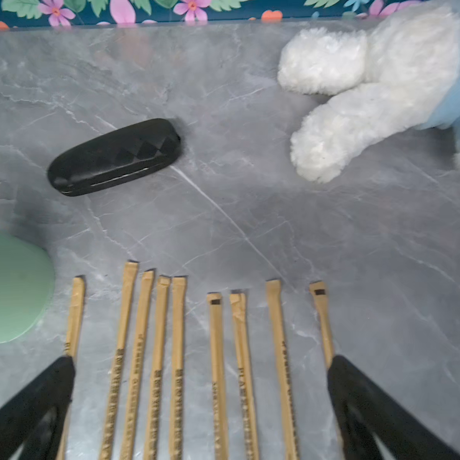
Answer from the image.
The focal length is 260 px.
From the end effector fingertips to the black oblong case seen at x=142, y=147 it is twenty-five centimetres.
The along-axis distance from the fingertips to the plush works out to nineteen centimetres.
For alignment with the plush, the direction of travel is right.
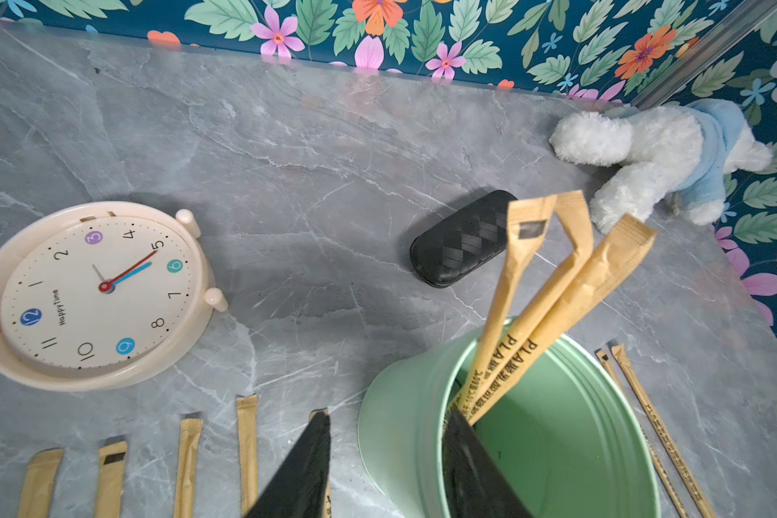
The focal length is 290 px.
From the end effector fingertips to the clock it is twenty-three centimetres.
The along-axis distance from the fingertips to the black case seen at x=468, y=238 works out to twenty-one centimetres.
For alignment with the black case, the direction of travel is right.
